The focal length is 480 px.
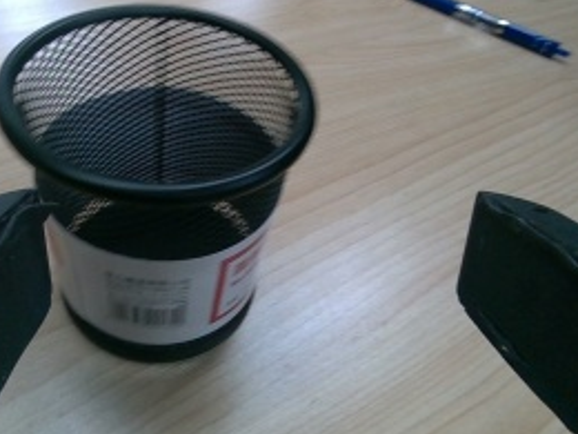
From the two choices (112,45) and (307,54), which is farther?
(307,54)

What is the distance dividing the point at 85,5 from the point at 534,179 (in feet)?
1.060

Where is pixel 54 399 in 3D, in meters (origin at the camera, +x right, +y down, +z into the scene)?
(-0.085, 0.067, 0.165)

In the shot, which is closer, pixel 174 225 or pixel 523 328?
pixel 523 328

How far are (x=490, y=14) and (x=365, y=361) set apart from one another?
0.344m

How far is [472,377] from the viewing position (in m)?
0.210

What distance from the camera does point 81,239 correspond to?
12.7 cm

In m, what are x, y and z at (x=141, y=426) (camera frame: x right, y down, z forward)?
(-0.053, 0.075, 0.167)

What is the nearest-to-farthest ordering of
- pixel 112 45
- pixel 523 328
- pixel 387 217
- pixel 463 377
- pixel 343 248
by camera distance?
1. pixel 523 328
2. pixel 112 45
3. pixel 463 377
4. pixel 343 248
5. pixel 387 217

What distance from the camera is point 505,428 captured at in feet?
0.651

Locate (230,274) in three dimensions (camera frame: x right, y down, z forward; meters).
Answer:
(-0.019, 0.018, 0.150)

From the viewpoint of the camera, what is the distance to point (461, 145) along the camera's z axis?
313 mm

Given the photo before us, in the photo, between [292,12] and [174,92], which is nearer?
[174,92]

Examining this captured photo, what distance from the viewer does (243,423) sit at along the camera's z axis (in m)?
0.176

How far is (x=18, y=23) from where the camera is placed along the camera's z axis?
0.309 meters

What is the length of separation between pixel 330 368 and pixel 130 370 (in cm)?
8.0

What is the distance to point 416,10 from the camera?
428mm

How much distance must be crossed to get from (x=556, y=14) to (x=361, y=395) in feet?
1.415

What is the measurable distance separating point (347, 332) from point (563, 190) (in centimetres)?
17.6

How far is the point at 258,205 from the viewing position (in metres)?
0.136

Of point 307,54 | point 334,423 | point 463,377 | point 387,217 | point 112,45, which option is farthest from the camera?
point 307,54

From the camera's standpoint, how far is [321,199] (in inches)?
10.16

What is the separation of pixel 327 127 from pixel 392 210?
68 millimetres
